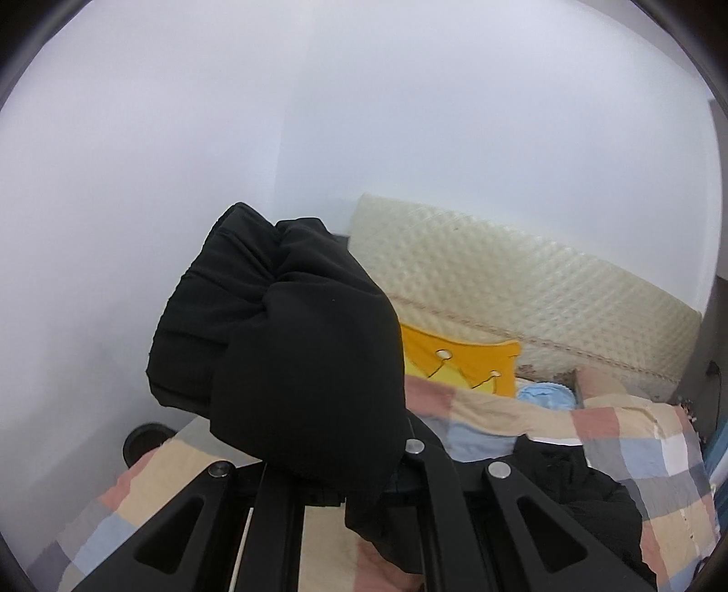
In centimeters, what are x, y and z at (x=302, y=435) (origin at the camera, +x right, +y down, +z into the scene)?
(-1.5, 2.9, 6.5)

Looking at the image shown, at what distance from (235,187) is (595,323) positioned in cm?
151.5

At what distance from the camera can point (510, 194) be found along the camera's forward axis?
2.789ft

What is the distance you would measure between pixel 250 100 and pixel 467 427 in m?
1.365

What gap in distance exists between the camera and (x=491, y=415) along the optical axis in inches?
25.45

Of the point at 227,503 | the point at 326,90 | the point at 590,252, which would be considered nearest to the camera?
the point at 227,503

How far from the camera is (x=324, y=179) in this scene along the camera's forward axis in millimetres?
1080

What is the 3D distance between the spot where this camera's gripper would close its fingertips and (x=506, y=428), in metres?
0.679

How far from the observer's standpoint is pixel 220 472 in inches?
2.42

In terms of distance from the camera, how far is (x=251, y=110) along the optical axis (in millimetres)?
839

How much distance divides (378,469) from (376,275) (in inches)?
38.60

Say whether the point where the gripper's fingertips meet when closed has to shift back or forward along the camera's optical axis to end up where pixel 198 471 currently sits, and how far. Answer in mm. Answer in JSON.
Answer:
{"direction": "forward", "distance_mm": 279}

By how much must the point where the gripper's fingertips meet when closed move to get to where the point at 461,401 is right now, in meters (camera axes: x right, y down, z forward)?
(0.259, 0.182, 0.539)

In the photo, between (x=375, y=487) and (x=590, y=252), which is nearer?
(x=375, y=487)

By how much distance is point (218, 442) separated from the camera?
48.9cm

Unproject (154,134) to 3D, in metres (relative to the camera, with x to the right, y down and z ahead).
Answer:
(-0.615, -0.544, 0.520)

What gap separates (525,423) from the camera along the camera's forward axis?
639mm

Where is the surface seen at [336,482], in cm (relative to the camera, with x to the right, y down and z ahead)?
(-0.7, 4.4, 6.5)

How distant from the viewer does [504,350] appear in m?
0.861

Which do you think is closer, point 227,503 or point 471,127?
point 227,503

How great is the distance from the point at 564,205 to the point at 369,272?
0.816 metres

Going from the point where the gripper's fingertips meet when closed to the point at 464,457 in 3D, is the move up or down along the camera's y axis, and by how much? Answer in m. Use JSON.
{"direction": "down", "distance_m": 0.286}

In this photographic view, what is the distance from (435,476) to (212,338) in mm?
73

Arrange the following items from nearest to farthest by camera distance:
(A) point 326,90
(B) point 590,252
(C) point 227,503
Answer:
1. (C) point 227,503
2. (B) point 590,252
3. (A) point 326,90

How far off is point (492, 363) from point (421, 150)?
808 millimetres

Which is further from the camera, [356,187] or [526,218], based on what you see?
[356,187]

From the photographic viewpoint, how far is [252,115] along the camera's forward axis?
0.859 meters
